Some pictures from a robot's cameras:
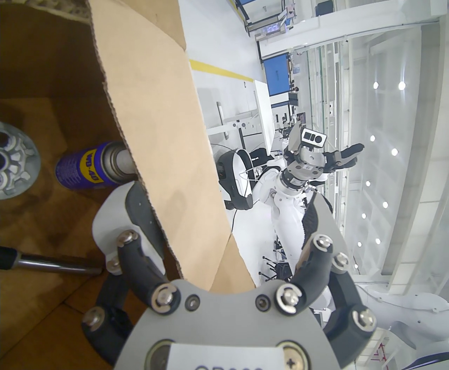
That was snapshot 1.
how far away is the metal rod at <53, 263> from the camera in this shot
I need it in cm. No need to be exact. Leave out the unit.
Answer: 16
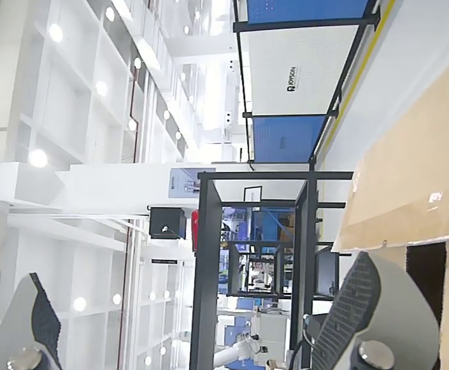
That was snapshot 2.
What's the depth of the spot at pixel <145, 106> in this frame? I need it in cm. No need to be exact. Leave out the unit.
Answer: 646
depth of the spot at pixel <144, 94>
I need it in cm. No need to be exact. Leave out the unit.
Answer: 651
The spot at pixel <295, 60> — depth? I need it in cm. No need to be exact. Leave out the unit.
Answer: 306
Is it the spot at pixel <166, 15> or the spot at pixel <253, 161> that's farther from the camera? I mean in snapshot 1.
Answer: spot at pixel <253, 161>
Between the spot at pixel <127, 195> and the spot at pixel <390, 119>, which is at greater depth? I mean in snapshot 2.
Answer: spot at pixel <127, 195>
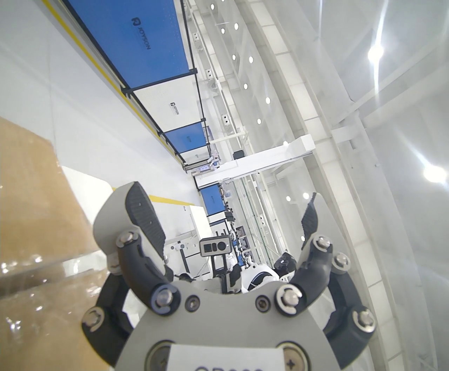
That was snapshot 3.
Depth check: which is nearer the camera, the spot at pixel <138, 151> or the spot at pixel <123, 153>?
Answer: spot at pixel <123, 153>
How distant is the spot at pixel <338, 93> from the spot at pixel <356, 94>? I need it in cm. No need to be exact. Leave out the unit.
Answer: 65
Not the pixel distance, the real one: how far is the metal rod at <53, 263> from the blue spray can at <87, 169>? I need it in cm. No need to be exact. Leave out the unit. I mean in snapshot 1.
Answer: 11
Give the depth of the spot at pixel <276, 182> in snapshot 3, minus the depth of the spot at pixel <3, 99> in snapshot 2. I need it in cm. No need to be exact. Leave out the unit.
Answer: 597
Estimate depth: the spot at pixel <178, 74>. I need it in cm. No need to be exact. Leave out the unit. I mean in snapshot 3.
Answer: 250
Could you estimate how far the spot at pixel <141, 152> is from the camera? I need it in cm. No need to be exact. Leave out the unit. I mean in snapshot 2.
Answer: 625
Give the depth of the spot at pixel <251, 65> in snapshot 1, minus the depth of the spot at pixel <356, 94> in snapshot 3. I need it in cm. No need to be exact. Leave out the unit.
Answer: -163
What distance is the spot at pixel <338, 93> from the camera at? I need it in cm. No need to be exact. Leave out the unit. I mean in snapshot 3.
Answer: 657
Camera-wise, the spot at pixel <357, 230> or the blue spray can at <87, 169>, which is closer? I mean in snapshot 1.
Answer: blue spray can at <87, 169>
